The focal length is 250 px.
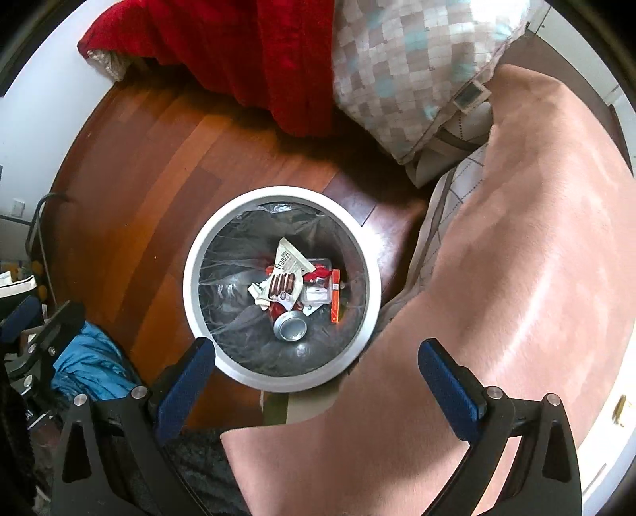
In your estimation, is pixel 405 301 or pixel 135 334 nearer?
pixel 405 301

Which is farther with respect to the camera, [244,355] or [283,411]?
[244,355]

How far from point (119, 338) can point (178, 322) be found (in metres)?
0.307

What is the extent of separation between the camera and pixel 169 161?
626 millimetres

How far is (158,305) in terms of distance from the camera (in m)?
0.593

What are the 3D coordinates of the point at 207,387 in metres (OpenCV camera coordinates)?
(-0.293, 0.317, 0.562)

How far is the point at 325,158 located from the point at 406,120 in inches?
12.19

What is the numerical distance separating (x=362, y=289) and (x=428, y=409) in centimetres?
18.8

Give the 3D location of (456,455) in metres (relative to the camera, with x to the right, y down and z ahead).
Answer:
(0.075, 0.099, 0.086)

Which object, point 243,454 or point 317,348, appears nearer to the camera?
point 243,454

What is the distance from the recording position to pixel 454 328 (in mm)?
137

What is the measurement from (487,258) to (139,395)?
8.05 inches

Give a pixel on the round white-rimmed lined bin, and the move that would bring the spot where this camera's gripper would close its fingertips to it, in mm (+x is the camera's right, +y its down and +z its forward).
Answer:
(207,242), offset (-147, -73, 177)

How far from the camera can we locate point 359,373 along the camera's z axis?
0.210 meters

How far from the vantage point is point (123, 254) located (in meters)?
0.622

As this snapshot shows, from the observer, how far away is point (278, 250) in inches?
15.82

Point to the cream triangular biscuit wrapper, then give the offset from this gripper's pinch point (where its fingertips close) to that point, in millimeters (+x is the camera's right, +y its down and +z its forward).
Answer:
(283, 278), offset (-54, -22, 267)

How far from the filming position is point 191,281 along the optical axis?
29.7 centimetres

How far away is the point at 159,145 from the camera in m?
0.639
